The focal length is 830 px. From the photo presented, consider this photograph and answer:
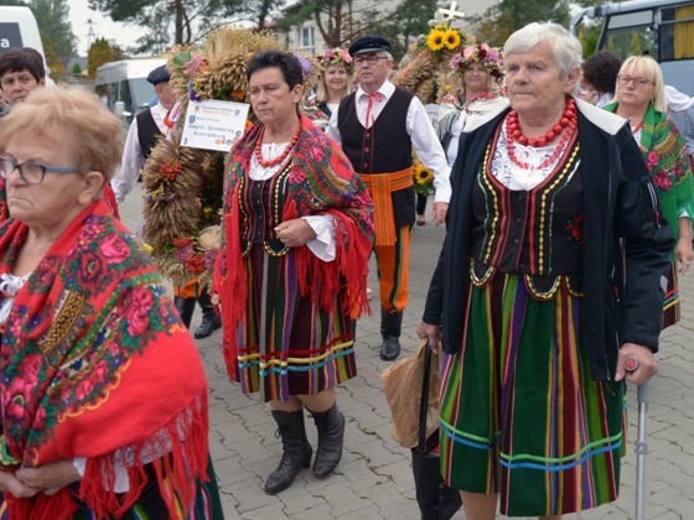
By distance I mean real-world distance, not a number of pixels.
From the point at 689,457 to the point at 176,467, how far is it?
2907 millimetres

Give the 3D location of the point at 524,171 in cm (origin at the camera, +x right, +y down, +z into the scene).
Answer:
(55, -27, 259)

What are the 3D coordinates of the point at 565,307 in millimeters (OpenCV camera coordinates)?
(669, 146, 2551)

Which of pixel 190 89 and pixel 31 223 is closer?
pixel 31 223

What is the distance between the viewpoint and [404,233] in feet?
17.8

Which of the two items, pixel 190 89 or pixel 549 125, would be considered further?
pixel 190 89

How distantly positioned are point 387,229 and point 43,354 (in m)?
3.65

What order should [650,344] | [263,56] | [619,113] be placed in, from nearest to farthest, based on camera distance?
[650,344]
[263,56]
[619,113]

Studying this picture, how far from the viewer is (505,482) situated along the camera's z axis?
268 centimetres

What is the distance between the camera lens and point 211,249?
483 cm

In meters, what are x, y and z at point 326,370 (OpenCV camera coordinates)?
(-0.09, 0.49, 3.70)

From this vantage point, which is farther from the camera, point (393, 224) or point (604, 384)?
point (393, 224)

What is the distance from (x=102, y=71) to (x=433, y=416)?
20463mm

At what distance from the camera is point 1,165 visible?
75.5 inches

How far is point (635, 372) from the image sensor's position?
2471mm

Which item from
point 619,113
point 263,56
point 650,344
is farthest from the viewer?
point 619,113

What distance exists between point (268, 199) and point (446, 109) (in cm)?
443

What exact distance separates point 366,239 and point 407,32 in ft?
81.5

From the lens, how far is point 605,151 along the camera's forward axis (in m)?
2.51

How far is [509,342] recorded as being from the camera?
103 inches

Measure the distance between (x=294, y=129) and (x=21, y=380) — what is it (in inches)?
78.9

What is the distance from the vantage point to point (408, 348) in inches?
230

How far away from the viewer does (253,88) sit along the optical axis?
3534 millimetres
